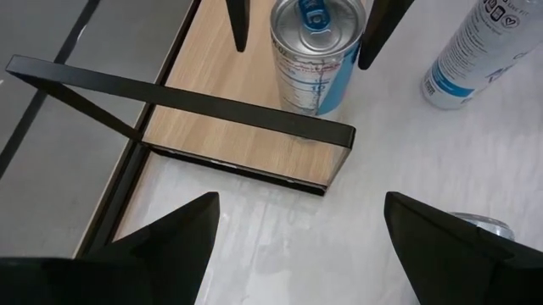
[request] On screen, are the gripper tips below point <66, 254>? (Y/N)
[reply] N.
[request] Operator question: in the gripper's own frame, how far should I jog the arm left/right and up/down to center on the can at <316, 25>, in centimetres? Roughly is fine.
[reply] 1 cm right / 7 cm up.
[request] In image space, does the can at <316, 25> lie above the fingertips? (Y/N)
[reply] Y.
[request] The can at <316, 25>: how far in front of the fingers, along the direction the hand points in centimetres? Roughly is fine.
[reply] 7 cm.
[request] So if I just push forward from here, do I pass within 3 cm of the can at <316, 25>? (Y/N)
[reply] N.
